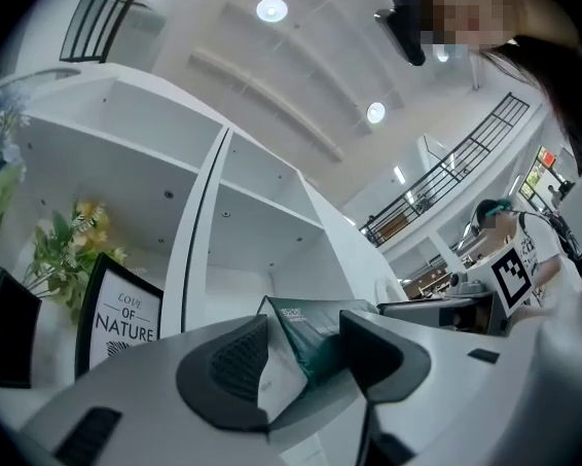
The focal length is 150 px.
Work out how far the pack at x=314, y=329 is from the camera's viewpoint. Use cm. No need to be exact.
9 cm
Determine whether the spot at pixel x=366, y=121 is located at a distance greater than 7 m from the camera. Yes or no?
No
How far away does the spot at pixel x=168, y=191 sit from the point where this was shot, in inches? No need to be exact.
8 in
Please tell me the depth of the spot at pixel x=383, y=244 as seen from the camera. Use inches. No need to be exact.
138 in
